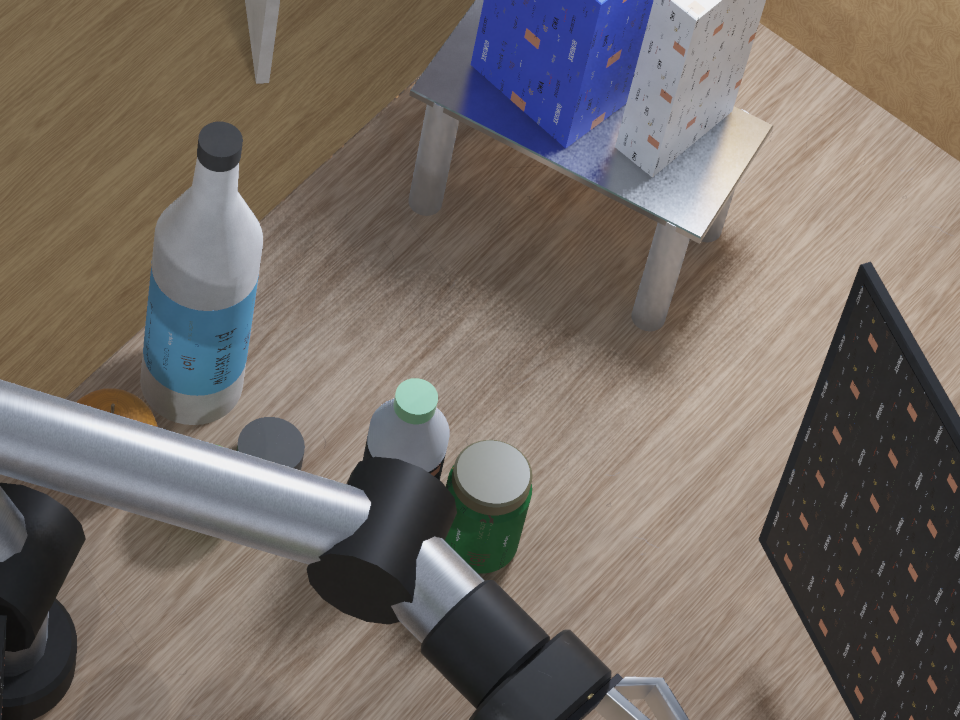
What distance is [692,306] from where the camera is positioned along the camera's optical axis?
291.6 cm

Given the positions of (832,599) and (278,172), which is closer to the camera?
(832,599)

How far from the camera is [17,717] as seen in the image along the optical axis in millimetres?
2634

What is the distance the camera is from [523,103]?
2815 millimetres

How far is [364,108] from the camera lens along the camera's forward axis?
4058 mm

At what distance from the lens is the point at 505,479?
2.693 meters

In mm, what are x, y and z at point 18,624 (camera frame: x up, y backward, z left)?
(-175, -2527, 306)

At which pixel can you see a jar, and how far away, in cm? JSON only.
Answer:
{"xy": [489, 503], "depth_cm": 268.1}

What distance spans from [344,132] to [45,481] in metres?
1.600

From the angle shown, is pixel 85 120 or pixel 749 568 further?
pixel 85 120

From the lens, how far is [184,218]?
2.627 m

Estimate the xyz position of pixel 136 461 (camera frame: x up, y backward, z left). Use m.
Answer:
(-0.066, -2.482, 0.224)

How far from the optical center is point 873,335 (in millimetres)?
2436

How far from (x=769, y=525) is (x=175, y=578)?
1.396ft

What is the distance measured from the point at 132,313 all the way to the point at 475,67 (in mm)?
1110

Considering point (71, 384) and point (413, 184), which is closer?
point (413, 184)

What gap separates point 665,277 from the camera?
2.838 m

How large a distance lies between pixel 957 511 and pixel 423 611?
379mm
